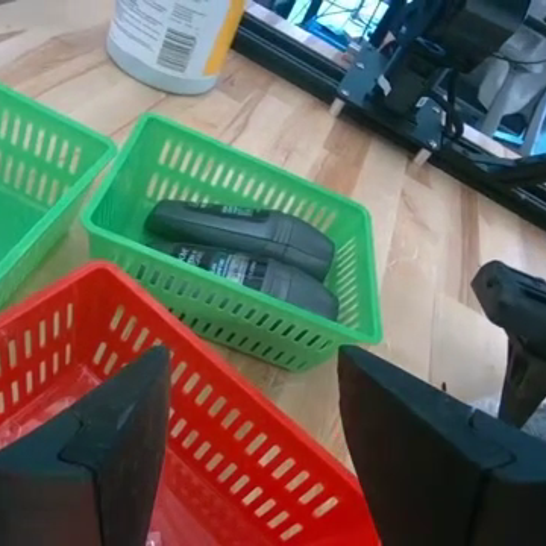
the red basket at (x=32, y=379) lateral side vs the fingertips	left
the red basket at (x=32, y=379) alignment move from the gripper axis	88mm to the left, then 56mm down
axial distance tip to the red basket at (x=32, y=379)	83mm
